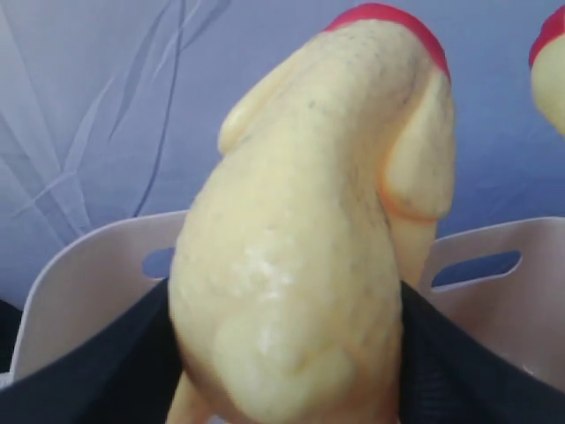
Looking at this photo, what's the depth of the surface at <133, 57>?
34.2 cm

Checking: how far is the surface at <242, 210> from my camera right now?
8.3 cm

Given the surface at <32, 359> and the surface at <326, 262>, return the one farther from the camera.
The surface at <32, 359>

